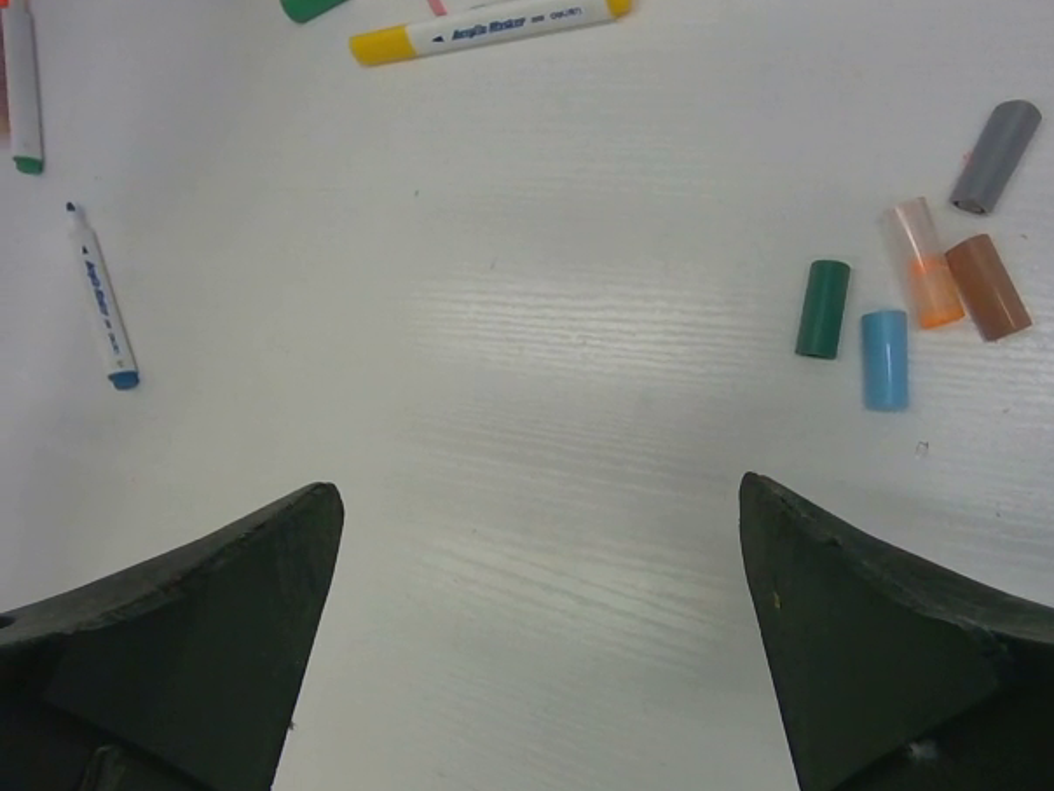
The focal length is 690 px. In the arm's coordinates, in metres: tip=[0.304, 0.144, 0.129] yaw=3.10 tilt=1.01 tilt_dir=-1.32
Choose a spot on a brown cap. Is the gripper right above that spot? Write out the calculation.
Brown cap: at (999, 311)
Where the gripper would land: (669, 476)
Error right in the picture ≈ 0.100 m
Error up in the picture ≈ 0.047 m
Picture right, in the arm's axes = (cos(yaw), sin(yaw)) = (cos(3.10), sin(3.10)) = (-0.999, 0.042)
Picture up, in the arm's axes = (-sin(yaw), cos(yaw)) = (-0.042, -0.999)
Move = error right · picture right + error up · picture up = 0.100 · (-0.999, 0.042) + 0.047 · (-0.042, -0.999) = (-0.102, -0.043) m
New position = tip + move = (0.304, 0.144) + (-0.102, -0.043) = (0.202, 0.101) m
Distance to move = √((-0.102)² + (-0.043)²) = 0.111 m
Lined up (within 0.02 m)? 0.111 ≥ 0.02, so no
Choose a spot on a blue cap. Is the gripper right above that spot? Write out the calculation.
Blue cap: at (882, 329)
Where the gripper would land: (669, 476)
Error right in the picture ≈ 0.069 m
Error up in the picture ≈ 0.045 m
Picture right, in the arm's axes = (cos(yaw), sin(yaw)) = (cos(3.10), sin(3.10)) = (-0.999, 0.042)
Picture up, in the arm's axes = (-sin(yaw), cos(yaw)) = (-0.042, -0.999)
Move = error right · picture right + error up · picture up = 0.069 · (-0.999, 0.042) + 0.045 · (-0.042, -0.999) = (-0.071, -0.042) m
New position = tip + move = (0.304, 0.144) + (-0.071, -0.042) = (0.233, 0.102) m
Distance to move = √((-0.071)² + (-0.042)²) = 0.082 m
Lined up (within 0.02 m)? 0.082 ≥ 0.02, so no
